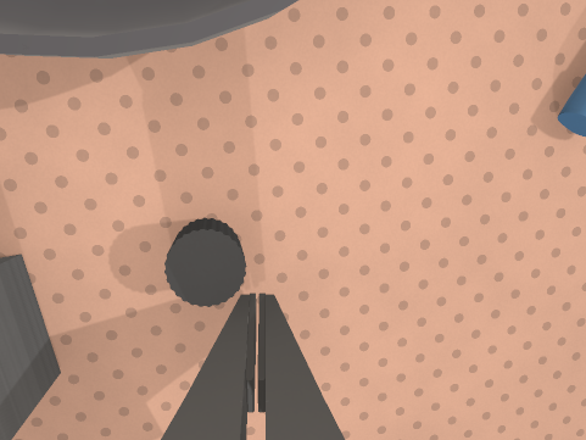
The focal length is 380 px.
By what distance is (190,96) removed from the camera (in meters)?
0.117

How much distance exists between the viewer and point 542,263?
0.497 feet

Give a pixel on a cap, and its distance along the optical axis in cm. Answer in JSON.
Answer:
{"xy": [206, 263], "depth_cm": 10.4}

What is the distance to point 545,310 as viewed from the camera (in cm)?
15.5

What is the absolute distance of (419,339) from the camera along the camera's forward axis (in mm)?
146

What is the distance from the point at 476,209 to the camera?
14.2 cm

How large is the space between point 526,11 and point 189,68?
0.111 meters

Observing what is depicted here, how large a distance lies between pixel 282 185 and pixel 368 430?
0.341 feet

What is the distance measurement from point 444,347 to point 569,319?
0.174ft

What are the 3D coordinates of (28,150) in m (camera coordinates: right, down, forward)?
(-0.080, -0.021, 0.110)

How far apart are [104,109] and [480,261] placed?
140 millimetres

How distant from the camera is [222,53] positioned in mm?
117

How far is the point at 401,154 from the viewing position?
134mm

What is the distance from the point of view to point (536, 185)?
0.146 m

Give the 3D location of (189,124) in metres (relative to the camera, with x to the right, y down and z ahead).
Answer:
(-0.033, -0.030, 0.118)

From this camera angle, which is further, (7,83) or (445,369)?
(445,369)
